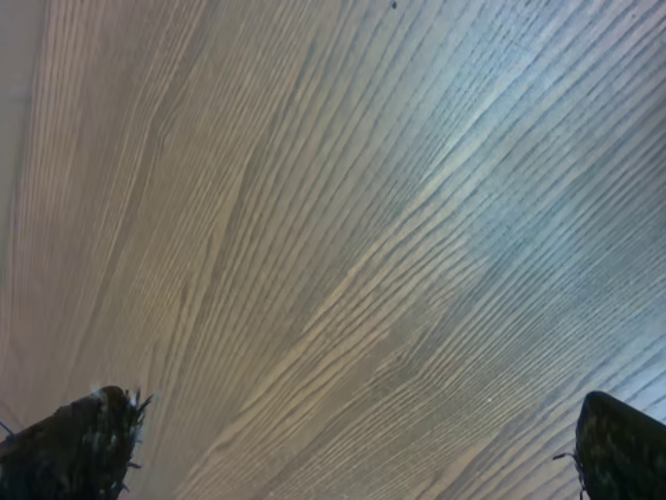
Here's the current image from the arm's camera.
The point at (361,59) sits 11.7 inches from the camera.
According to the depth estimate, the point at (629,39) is 8.8 inches from the camera.
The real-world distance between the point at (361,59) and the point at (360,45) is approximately 0.3 inches.
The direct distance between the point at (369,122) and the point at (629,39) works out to 6.2 inches.
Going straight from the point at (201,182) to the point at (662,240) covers 13.6 inches.
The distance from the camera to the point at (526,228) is 11.0 inches.
